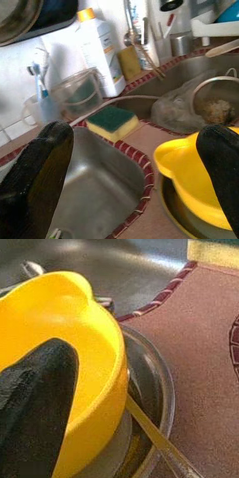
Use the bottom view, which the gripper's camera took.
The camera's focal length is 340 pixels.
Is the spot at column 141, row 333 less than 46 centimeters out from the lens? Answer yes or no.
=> Yes
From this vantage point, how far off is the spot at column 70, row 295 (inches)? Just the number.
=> 7.9
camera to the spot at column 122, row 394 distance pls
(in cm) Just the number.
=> 15.3
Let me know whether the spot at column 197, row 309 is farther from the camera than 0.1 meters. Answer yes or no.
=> Yes
